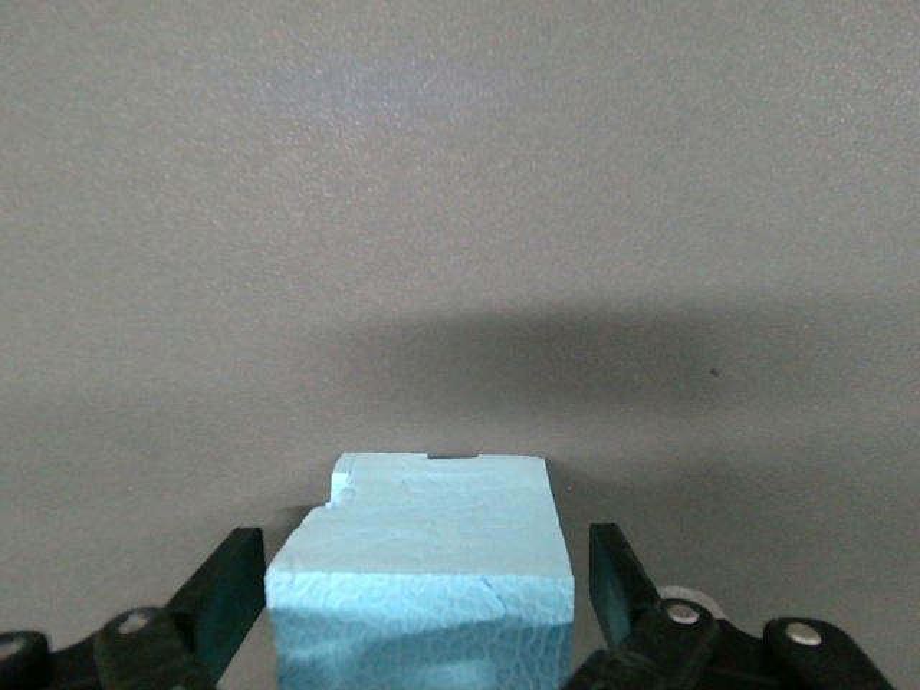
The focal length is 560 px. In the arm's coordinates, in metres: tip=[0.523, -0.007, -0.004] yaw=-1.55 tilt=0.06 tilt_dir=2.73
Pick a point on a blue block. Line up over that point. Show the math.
Blue block: pixel (424, 577)
Spot straight below the gripper: (429, 561)
Error right in the picture ≈ 0.005 m
Error up in the picture ≈ 0.028 m (measured in the arm's xy plane; from this camera angle, the point appears below the landing spot)
Picture right, in the arm's axes = (cos(yaw), sin(yaw)) = (cos(-1.55), sin(-1.55)) = (0.021, -1.000)
Picture up, in the arm's axes = (-sin(yaw), cos(yaw)) = (1.000, 0.021)
Move = error right × picture right + error up × picture up = 0.005 × (0.021, -1.000) + 0.028 × (1.000, 0.021) = (0.028, -0.004) m
New position = tip + move = (0.523, -0.007) + (0.028, -0.004) = (0.551, -0.011) m
Distance to move = √(0.028² + (-0.004)²) = 0.028 m
Already lined up (within 0.02 m)? 0.028 ≥ 0.02, so no
